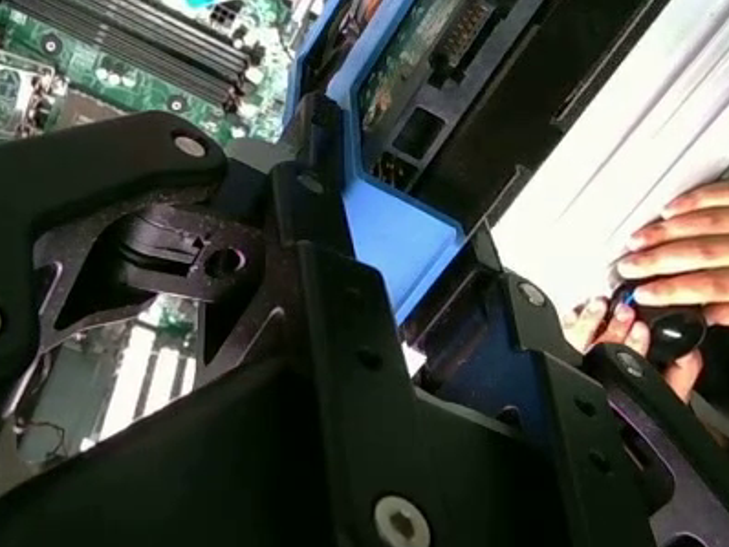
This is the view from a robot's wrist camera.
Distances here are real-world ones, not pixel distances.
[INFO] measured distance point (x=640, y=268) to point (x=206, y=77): 30.5 centimetres
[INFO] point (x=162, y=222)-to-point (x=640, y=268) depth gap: 38.5 centimetres
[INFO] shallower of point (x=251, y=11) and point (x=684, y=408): point (x=684, y=408)
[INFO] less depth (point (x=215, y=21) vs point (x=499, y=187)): point (x=499, y=187)
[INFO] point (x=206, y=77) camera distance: 39.3 centimetres
